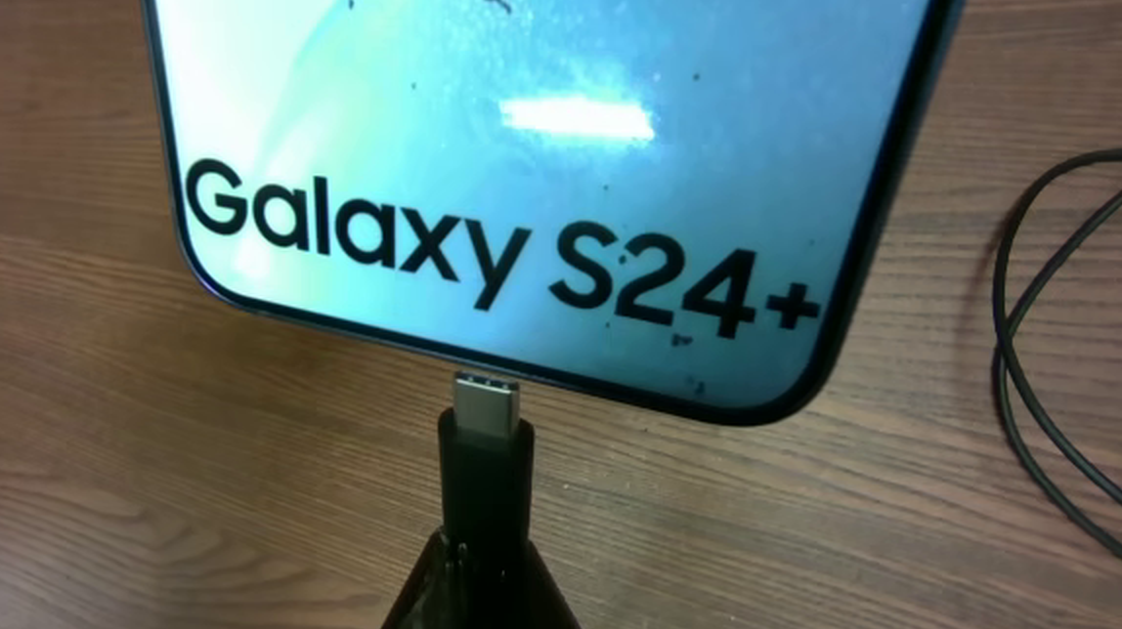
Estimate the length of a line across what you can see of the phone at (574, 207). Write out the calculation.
Real size ≈ 7.0 cm
Edges: (174, 207), (888, 207)
Apparent size = 888 - 174 = 714 px
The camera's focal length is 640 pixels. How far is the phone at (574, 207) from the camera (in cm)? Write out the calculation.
Distance from the camera = focal length × real size / apparent size = 640 × 7.0 / 714 = 6.3 cm
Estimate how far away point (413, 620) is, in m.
0.066
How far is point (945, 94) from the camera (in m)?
0.330
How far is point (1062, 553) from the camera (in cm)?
27.6
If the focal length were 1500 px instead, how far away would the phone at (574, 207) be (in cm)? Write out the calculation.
Distance from the camera = focal length × real size / apparent size = 1500 × 7.0 / 714 = 14.7 cm
